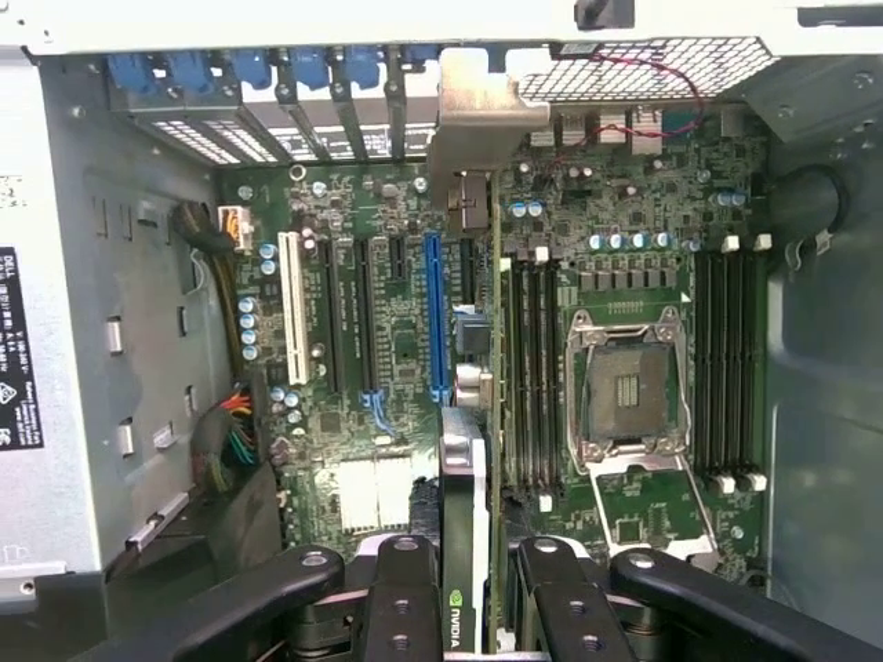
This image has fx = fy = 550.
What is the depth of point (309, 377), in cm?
32.0
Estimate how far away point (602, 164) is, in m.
0.319
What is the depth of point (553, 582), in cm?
9.2
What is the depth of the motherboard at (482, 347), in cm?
33.6
